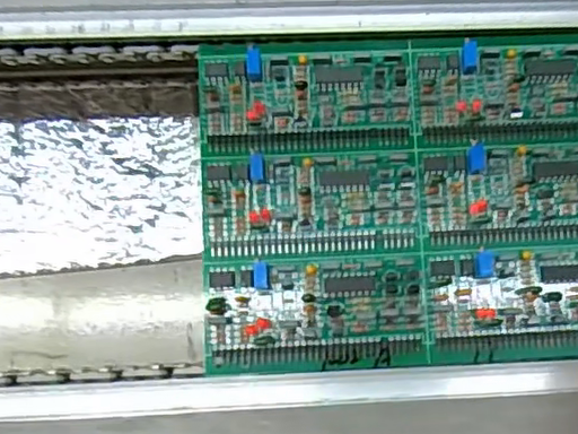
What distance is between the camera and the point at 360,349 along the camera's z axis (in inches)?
9.80

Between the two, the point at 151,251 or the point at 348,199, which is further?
the point at 151,251

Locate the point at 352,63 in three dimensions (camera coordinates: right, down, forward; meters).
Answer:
(0.025, -0.060, 0.263)

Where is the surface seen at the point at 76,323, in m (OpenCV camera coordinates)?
(-0.109, 0.055, 0.361)

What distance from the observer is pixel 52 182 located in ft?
1.20

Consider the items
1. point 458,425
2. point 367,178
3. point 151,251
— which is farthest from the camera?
point 151,251

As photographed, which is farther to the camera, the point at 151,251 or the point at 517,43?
the point at 151,251

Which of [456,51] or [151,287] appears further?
[151,287]

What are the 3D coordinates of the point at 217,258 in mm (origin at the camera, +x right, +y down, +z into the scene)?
(-26, 16, 256)

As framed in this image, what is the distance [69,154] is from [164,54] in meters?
0.12

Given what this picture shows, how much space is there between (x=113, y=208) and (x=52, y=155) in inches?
1.70

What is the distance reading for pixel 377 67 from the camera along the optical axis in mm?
262

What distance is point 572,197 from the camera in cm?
25.0

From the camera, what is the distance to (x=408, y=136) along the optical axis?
259 millimetres

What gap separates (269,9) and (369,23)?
0.129 ft

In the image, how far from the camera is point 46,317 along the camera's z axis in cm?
36.4

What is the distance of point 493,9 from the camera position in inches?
10.14

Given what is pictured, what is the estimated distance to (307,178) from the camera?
0.26m

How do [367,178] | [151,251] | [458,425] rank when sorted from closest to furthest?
1. [458,425]
2. [367,178]
3. [151,251]

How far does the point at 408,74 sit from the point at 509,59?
41mm

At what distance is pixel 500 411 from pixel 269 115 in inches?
5.55

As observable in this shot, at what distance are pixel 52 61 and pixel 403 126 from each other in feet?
0.46

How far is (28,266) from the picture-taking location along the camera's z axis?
14.25 inches
